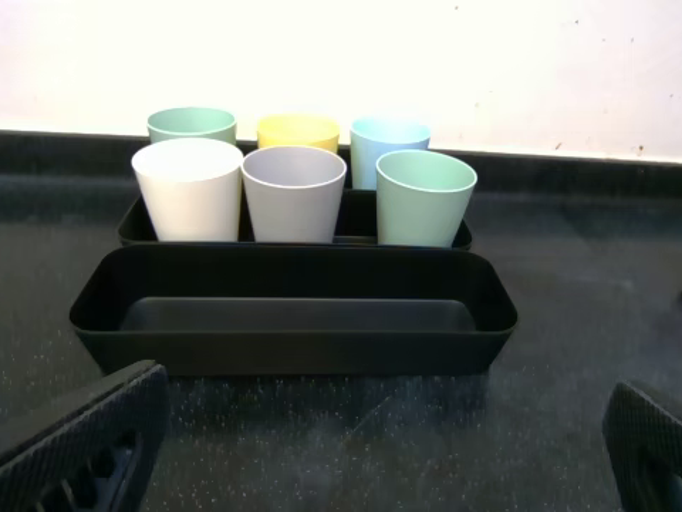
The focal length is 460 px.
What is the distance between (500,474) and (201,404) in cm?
16.9

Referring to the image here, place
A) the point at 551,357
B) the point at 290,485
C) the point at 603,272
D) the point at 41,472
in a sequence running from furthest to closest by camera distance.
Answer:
the point at 603,272 → the point at 551,357 → the point at 290,485 → the point at 41,472

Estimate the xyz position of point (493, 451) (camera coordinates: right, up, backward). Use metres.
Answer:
(0.084, -0.108, -0.248)

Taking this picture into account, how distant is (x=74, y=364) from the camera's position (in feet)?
0.95

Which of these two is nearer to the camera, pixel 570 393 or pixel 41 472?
pixel 41 472

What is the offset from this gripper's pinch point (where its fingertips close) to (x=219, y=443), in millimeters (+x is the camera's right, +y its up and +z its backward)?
(-69, -63, -151)

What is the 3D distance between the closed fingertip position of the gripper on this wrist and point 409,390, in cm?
19.5

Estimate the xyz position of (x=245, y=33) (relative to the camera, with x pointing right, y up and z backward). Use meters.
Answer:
(-0.088, 0.205, -0.427)

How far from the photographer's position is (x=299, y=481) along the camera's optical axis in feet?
0.76

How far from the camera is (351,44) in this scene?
436 mm

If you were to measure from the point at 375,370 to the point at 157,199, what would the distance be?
0.19 meters

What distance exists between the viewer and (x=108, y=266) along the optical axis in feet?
1.00

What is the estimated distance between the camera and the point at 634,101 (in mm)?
477

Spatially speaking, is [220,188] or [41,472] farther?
[220,188]

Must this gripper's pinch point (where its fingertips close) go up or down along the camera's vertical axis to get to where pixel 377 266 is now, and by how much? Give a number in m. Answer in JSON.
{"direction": "up", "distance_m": 0.028}

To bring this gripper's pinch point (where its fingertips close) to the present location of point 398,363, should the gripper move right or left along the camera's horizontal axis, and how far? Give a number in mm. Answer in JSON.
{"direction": "right", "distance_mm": 30}

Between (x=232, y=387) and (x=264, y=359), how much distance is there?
0.095ft

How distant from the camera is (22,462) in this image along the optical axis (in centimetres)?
6.7

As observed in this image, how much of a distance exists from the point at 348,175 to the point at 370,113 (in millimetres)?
74

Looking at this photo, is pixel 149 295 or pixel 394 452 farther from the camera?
pixel 149 295

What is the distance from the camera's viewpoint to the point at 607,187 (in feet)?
1.69

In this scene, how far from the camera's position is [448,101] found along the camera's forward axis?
18.42 inches

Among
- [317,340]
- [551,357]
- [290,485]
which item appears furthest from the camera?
[551,357]

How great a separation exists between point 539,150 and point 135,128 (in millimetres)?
428

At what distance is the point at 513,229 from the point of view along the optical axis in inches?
18.12

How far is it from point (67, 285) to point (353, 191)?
0.764 ft

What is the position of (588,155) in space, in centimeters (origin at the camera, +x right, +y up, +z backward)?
(28.2, 11.4, -50.7)
